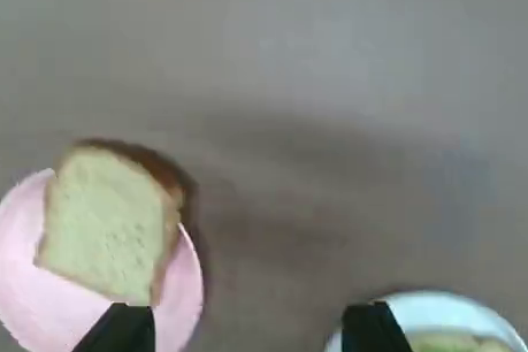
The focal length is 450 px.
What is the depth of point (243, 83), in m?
0.368
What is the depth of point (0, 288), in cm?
39.8
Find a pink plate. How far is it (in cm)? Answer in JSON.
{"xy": [47, 312], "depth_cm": 41.0}
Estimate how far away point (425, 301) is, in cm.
38.0
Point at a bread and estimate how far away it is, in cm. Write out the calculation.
Pixel: (113, 203)
Opposite edges: (45, 203), (175, 240)
Apparent span = √((175 - 45)² + (240 - 203)²) = 135 px
Actual span ≈ 11.4 cm
Distance = focal length × actual span / apparent span = 450 × 11.4 / 135 = 38.0 cm
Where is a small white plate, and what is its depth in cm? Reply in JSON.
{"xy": [426, 311], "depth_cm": 38.3}
